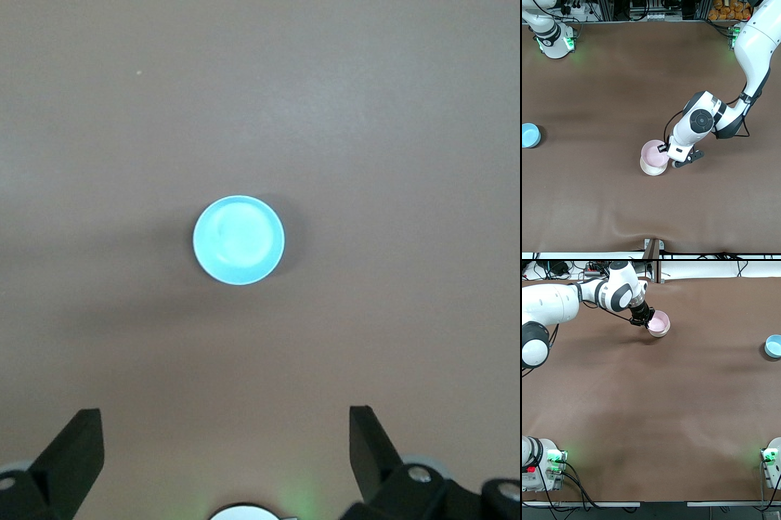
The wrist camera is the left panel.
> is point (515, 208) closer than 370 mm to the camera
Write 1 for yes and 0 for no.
0
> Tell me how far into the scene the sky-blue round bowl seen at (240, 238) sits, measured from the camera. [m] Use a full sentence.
From where the picture was taken, the sky-blue round bowl seen at (240, 238) is about 0.581 m away.
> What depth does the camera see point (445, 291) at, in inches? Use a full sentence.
Along the camera's viewing axis, point (445, 291) is 24.3 in out.
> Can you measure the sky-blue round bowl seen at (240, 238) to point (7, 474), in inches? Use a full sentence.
Point (7, 474) lies at a distance from the sky-blue round bowl seen at (240, 238) of about 19.1 in.
